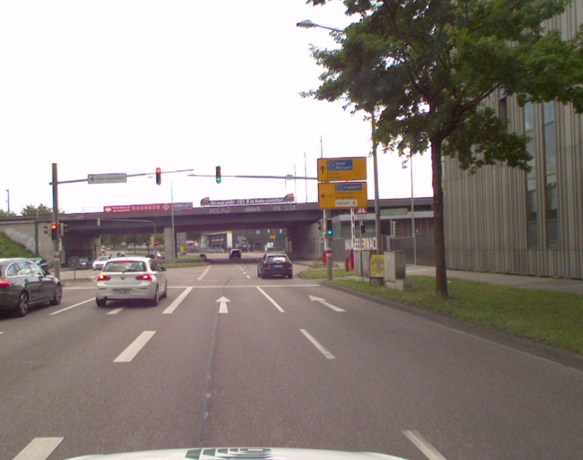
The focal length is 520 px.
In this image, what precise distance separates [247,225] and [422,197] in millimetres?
25169

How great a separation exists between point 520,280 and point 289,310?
11.5 metres

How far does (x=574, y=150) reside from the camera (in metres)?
20.5

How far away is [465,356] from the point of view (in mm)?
7841

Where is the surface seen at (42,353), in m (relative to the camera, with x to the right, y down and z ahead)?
(-3.87, 1.87, 7.55)

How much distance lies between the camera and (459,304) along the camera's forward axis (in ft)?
43.8

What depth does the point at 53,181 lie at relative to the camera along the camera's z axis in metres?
25.4

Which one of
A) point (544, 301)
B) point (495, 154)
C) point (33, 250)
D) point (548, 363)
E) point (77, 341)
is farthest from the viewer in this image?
point (33, 250)

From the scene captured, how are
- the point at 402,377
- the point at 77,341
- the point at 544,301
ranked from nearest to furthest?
the point at 402,377 → the point at 77,341 → the point at 544,301

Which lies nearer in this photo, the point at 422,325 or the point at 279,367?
the point at 279,367

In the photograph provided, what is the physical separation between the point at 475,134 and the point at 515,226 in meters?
8.08

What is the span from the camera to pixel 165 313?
1279cm

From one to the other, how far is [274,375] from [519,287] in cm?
1314

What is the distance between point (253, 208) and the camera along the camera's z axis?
219 ft

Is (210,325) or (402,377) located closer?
(402,377)

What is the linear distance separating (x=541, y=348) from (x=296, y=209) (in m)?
59.2

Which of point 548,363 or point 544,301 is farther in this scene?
point 544,301

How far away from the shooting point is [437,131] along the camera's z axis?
14.8 metres

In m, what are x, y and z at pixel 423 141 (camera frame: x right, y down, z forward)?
(3.66, -2.51, 15.97)

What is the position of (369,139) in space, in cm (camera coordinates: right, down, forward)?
(243, -295, 1804)

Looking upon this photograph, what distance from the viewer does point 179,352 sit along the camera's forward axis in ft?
25.3

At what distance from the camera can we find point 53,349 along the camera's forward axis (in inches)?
307

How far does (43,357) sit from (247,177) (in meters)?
20.3
